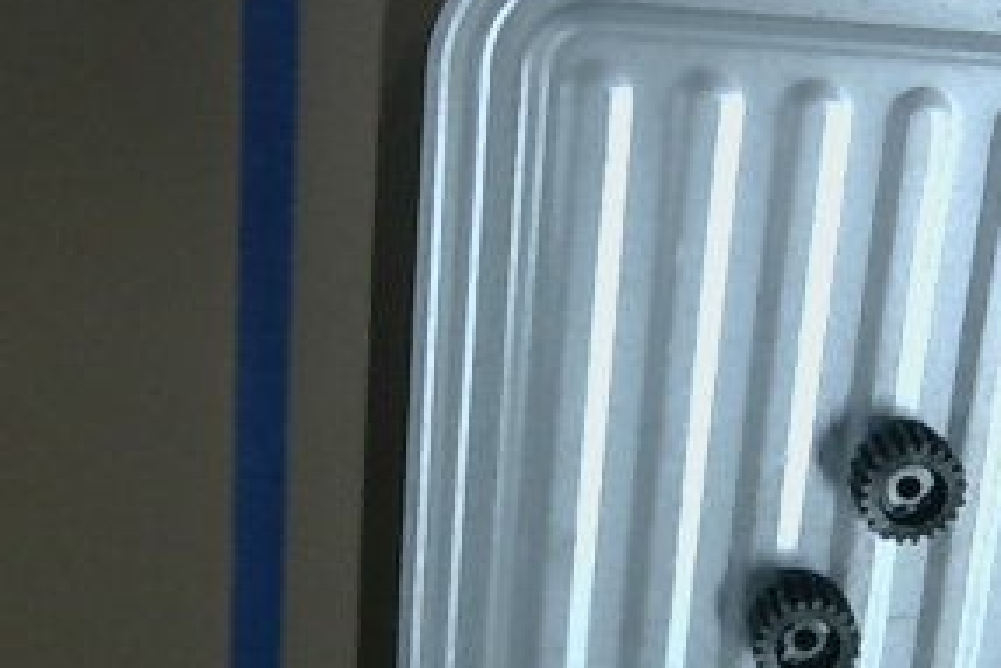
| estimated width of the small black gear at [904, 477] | 2 cm |
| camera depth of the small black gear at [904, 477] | 31 cm |
